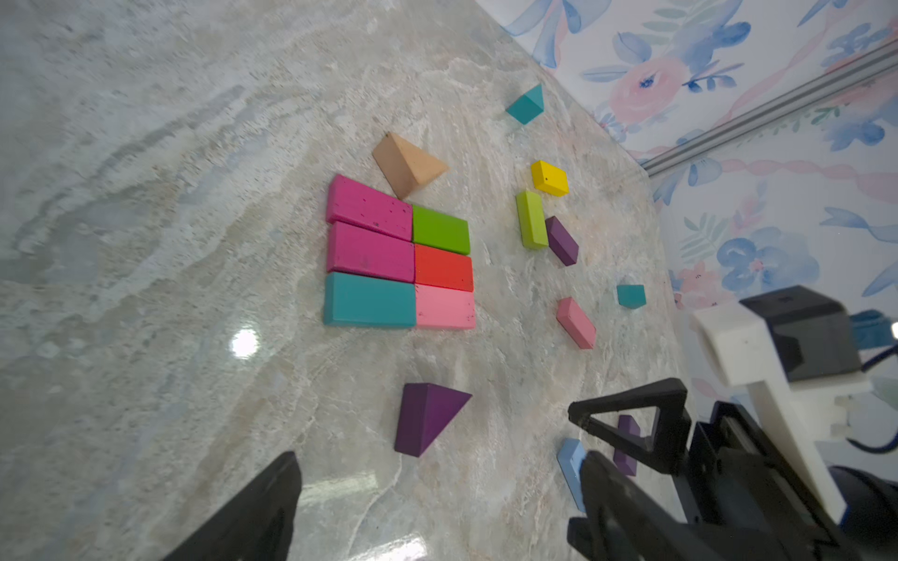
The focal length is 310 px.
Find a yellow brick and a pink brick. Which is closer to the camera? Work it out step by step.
Yellow brick: pixel (550, 178), depth ≈ 39.8 cm
Pink brick: pixel (360, 205), depth ≈ 21.4 cm
Compare the depths: 21.4 < 39.8
Answer: pink brick
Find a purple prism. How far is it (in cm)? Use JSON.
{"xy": [431, 404], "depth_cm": 20.1}
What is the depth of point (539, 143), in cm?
43.1
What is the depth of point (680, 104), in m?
0.616
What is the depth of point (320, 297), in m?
0.199
